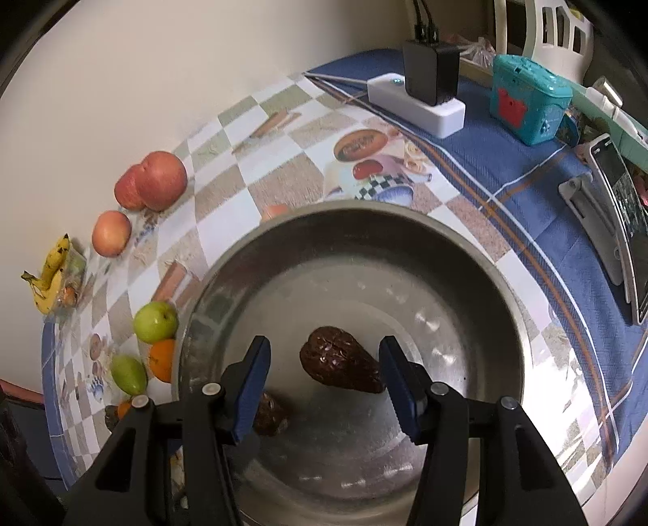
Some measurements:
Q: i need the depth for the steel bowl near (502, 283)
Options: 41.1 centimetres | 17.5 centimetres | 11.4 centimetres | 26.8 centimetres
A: 11.4 centimetres
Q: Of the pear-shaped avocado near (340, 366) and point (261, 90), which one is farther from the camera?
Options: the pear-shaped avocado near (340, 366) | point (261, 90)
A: point (261, 90)
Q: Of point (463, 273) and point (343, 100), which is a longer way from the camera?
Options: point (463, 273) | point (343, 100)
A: point (343, 100)
